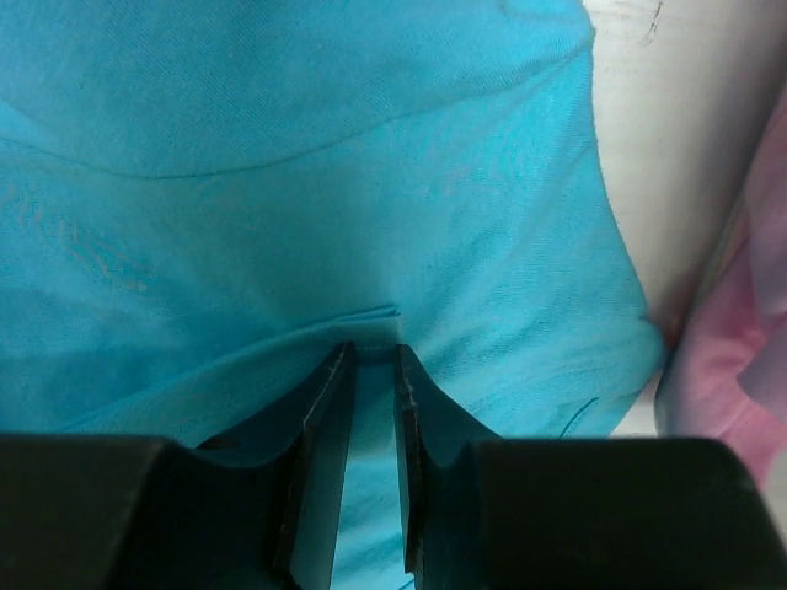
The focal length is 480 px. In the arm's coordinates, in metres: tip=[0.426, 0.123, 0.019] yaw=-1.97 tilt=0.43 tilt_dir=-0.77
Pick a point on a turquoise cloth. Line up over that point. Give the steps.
Turquoise cloth: at (247, 187)
Going straight down, the gripper lands at: (373, 355)
Gap right in the picture ≈ -0.030 m
Gap up in the picture ≈ 0.056 m
Picture right, in the arm's axes = (cos(yaw), sin(yaw)) = (cos(-1.97), sin(-1.97)) = (-0.389, -0.921)
Picture up, in the arm's axes = (-sin(yaw), cos(yaw)) = (0.921, -0.389)
Move = gap right × picture right + gap up × picture up = -0.030 × (-0.389, -0.921) + 0.056 × (0.921, -0.389) = (0.063, 0.006) m
Target = tip + move = (0.426, 0.123) + (0.063, 0.006) = (0.489, 0.129) m
Length of the move = √(0.063² + 0.006²) = 0.063 m
Lined up already (within 0.02 m)? 0.063 ≥ 0.02, so no
